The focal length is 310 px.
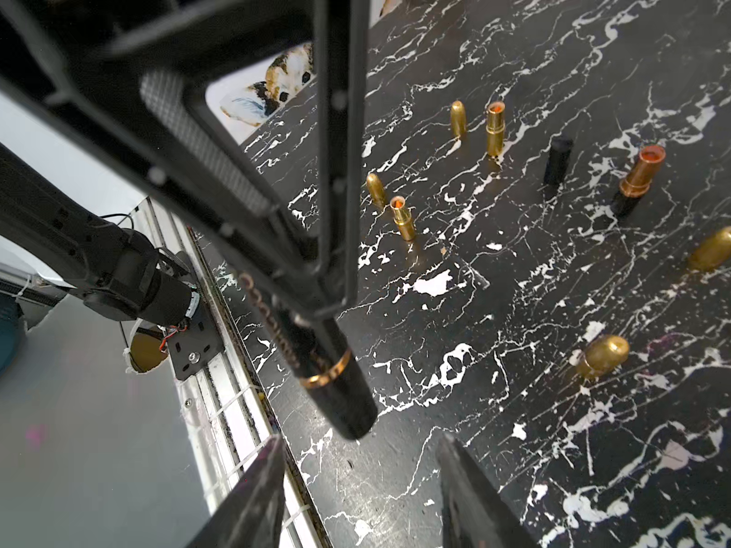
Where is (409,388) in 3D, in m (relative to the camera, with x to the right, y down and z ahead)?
(0.042, 0.105, 0.300)

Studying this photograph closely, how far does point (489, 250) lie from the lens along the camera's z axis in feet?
1.08

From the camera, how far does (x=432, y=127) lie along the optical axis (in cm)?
43.3

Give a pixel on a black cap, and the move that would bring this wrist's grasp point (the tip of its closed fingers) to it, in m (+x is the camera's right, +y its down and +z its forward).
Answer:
(558, 160), offset (0.195, -0.158, 0.217)

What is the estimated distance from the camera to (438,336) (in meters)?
0.31

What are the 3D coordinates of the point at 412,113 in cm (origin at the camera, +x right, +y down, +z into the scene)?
(6.9, -22.3, 45.9)

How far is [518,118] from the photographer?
389 mm

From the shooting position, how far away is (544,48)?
1.383 ft

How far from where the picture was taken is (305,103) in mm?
567

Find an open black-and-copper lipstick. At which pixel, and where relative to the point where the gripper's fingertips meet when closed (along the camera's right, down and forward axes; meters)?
(639, 183), offset (0.234, -0.124, 0.170)

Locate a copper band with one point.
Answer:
(316, 380)

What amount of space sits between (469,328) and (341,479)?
7.12 inches

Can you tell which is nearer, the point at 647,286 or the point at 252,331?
the point at 647,286

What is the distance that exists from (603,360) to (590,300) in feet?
0.28

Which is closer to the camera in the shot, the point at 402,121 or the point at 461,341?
the point at 461,341

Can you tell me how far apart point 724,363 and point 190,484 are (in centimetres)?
49.8

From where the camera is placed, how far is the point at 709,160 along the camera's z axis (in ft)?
0.96

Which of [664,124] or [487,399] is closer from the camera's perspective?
[487,399]

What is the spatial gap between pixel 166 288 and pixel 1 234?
0.533 ft

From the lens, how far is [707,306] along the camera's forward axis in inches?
9.81
